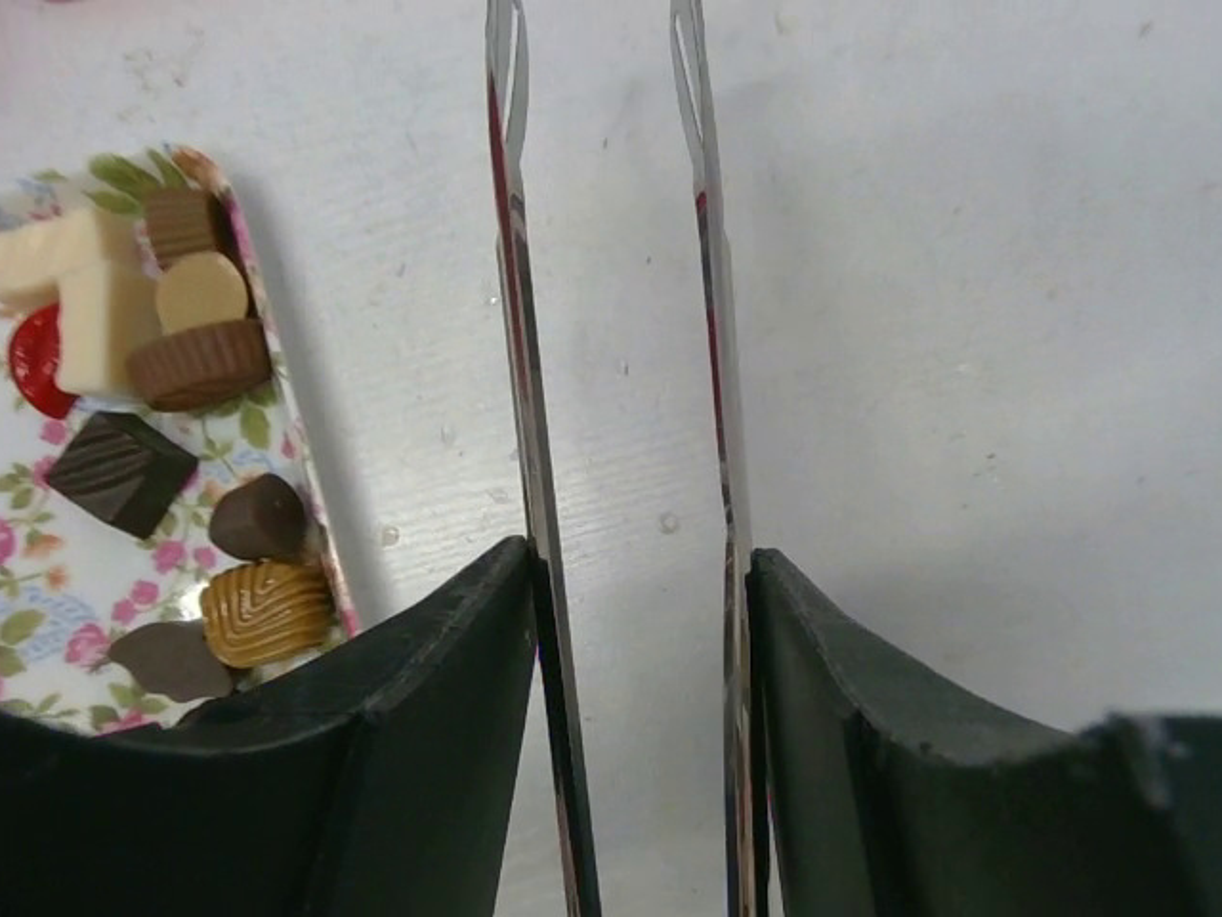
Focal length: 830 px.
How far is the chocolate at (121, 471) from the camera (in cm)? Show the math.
Actual size: about 2.7 cm
Endpoints: (92, 514), (152, 428)
Size in the image = sqrt((152 - 92)^2 + (514 - 428)^2) = 105 px
Distance = focal length * actual size / size in the image = 830 * 2.7 / 105 = 21.3 cm
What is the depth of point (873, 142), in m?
0.246
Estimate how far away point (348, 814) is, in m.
0.063
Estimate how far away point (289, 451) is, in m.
0.231
